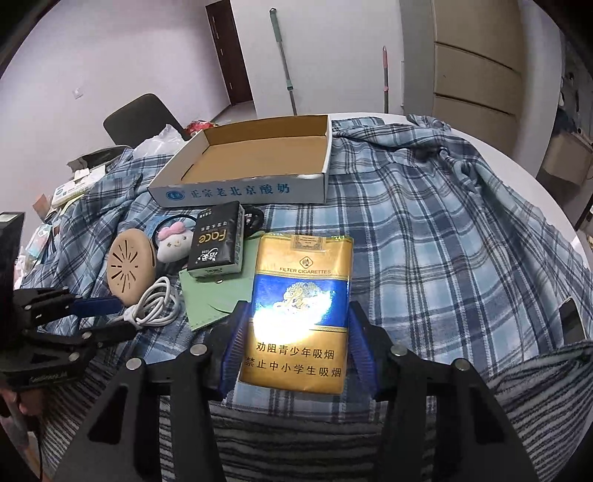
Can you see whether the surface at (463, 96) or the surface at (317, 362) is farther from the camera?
The surface at (463, 96) is farther.
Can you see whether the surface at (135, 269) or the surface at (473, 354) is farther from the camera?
The surface at (135, 269) is farther.
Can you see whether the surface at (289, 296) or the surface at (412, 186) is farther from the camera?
The surface at (412, 186) is farther.
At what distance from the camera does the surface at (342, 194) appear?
Around 25.0 centimeters.
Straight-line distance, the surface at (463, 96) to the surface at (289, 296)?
Close to 111.8 centimeters.
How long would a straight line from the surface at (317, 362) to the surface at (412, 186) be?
Close to 23.6 centimeters.
